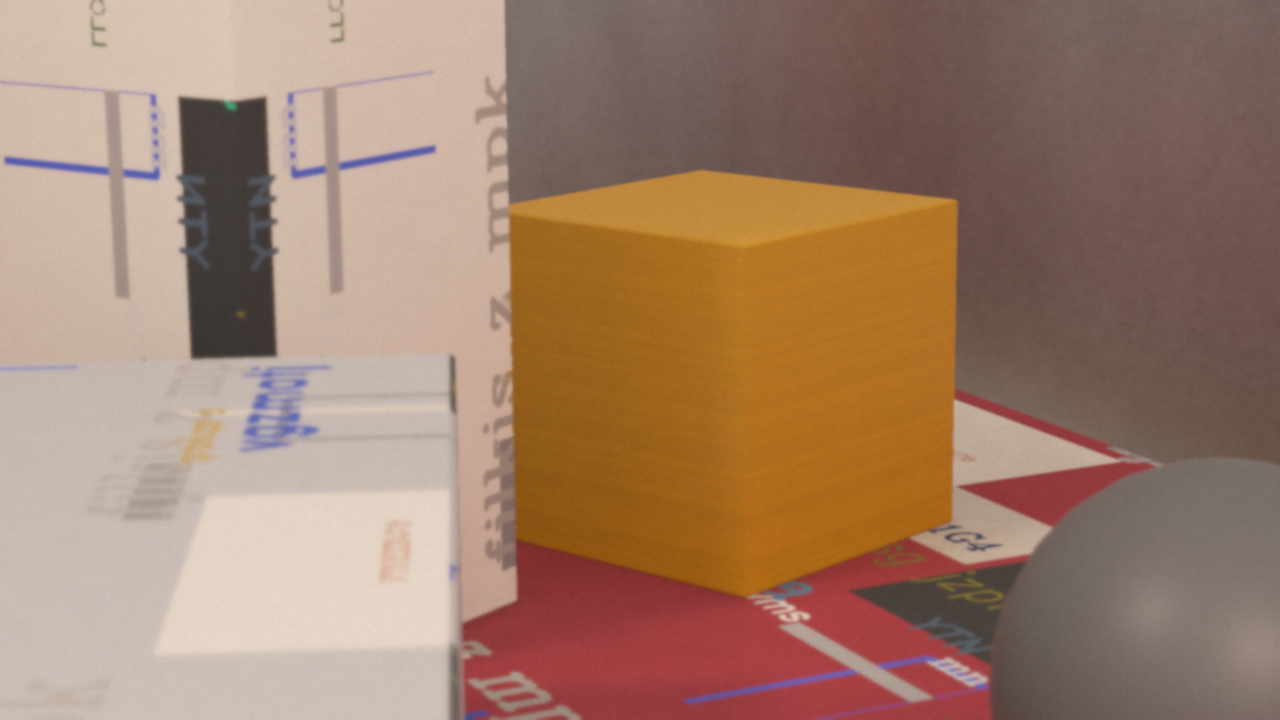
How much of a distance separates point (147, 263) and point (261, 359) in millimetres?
40

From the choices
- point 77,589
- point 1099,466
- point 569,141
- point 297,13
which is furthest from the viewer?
point 569,141

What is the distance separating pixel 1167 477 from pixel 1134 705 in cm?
3.1

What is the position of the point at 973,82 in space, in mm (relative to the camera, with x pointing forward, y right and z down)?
(690, 88, -73)

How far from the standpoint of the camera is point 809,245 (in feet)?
1.49

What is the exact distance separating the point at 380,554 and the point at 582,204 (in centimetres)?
21.8

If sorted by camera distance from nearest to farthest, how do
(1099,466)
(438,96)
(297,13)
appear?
1. (297,13)
2. (438,96)
3. (1099,466)

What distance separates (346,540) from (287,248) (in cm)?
12.3

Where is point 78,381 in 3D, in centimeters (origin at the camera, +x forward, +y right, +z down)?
(35.7, -7.7, 0.3)

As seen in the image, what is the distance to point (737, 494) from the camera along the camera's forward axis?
1.484 ft

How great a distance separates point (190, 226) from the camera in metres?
0.39

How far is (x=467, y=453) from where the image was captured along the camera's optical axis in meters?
0.44

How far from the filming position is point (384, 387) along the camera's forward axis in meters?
0.35

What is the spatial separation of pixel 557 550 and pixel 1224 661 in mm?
204

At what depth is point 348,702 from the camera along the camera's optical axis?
0.23m

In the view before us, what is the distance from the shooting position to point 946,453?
496 millimetres

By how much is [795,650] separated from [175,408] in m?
0.13

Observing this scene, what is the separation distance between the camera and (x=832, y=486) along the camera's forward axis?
470 mm

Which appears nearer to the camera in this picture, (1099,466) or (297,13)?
(297,13)

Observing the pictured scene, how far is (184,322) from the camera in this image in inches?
15.62

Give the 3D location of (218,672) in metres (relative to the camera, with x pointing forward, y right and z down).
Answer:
(0.239, -0.039, 0.029)

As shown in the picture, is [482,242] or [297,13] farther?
[482,242]
